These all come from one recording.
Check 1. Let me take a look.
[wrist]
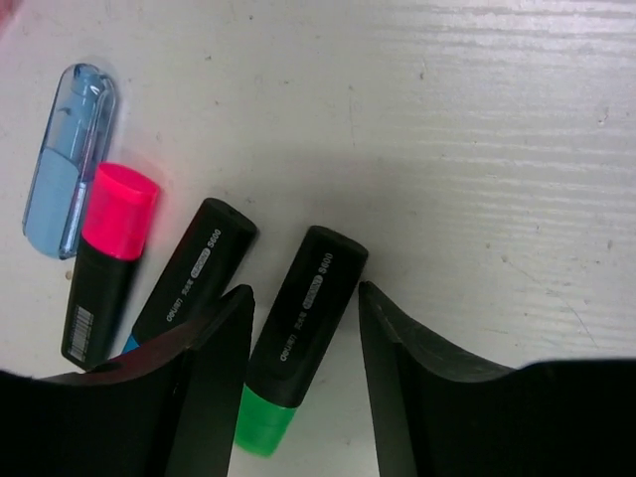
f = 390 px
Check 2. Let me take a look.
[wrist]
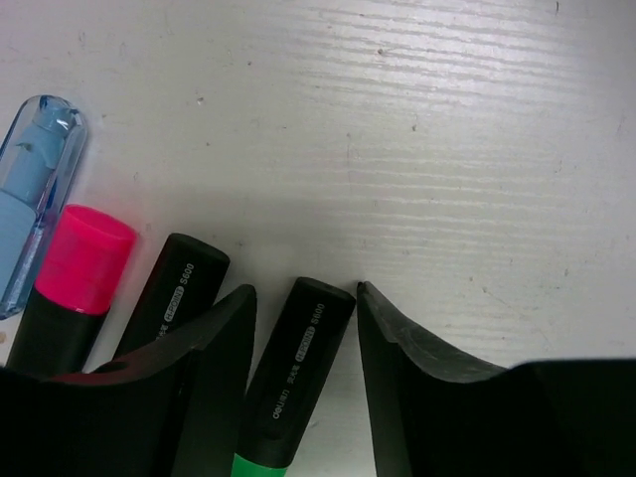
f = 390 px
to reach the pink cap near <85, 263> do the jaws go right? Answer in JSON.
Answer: {"estimate": false}
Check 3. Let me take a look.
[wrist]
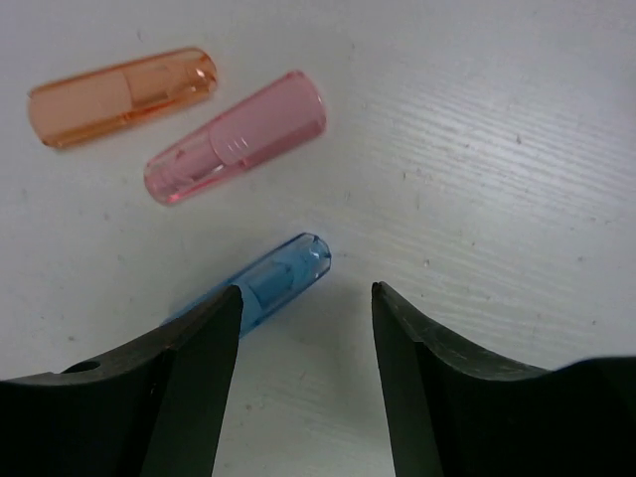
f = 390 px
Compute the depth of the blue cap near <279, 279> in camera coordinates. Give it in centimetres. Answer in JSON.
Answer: {"estimate_cm": 17}
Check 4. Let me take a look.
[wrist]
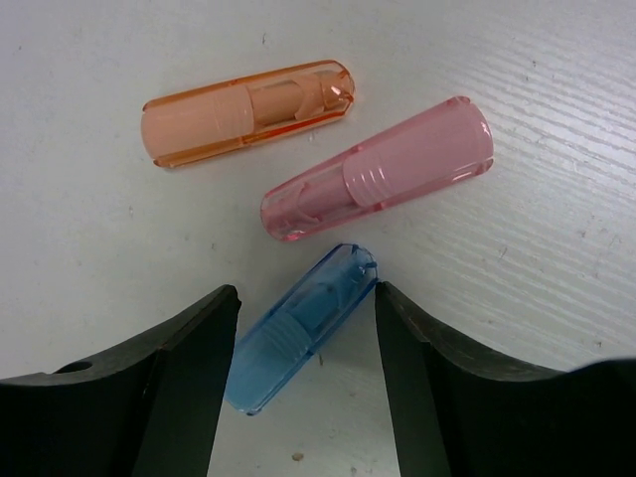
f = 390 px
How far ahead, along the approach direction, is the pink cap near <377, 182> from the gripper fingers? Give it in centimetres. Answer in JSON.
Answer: {"estimate_cm": 2}
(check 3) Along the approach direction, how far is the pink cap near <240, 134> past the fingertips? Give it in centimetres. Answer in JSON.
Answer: {"estimate_cm": 6}
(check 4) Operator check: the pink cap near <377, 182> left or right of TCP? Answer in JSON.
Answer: {"estimate": "right"}
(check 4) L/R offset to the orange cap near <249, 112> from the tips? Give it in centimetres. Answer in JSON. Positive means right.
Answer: {"right_cm": -2}
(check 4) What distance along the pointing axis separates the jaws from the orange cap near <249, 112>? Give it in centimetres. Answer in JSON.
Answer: {"estimate_cm": 5}
